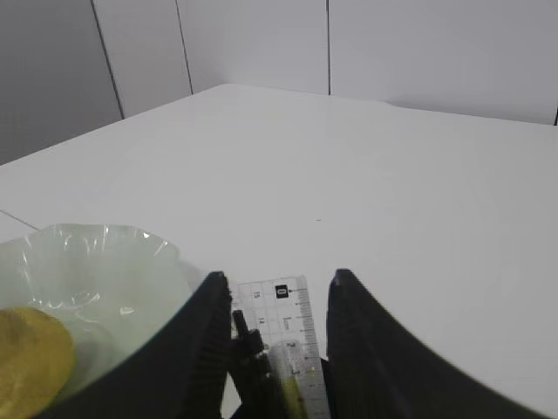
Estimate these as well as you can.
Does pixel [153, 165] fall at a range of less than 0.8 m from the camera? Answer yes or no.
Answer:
yes
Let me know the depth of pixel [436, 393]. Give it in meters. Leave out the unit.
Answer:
0.065
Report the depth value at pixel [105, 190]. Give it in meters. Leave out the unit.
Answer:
0.566
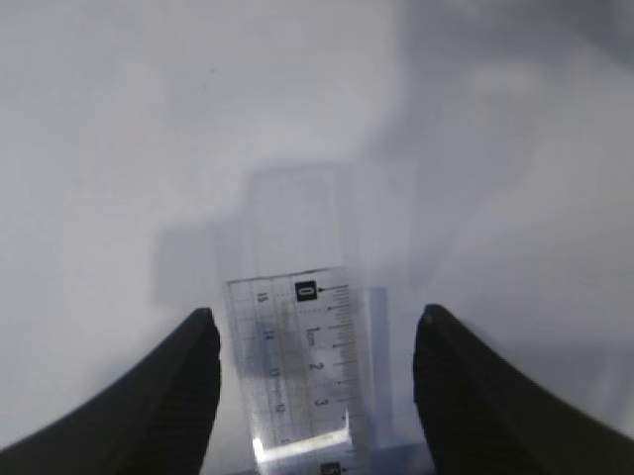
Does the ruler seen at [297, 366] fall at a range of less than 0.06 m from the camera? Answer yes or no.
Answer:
no
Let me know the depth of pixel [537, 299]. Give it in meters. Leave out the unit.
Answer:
0.141
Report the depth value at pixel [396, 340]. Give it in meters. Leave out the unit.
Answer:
0.142
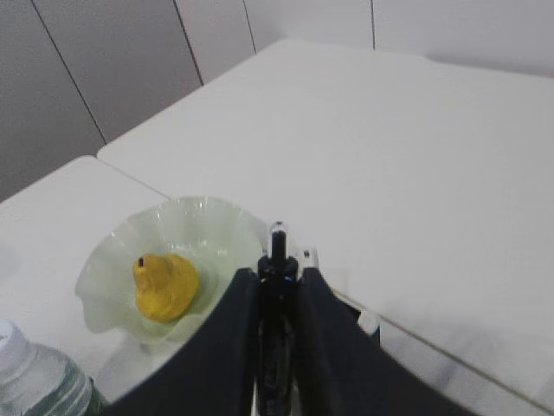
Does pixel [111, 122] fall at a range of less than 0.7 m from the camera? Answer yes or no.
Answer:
no
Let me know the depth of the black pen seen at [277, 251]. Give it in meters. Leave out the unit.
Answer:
0.114
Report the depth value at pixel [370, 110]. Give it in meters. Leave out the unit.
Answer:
0.791
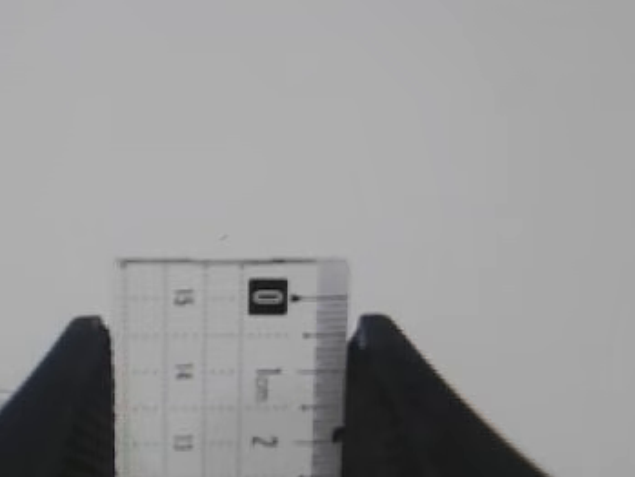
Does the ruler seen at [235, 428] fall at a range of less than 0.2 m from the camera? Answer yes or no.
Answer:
yes
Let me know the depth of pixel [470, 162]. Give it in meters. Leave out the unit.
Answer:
0.558
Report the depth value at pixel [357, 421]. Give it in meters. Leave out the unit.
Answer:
0.107
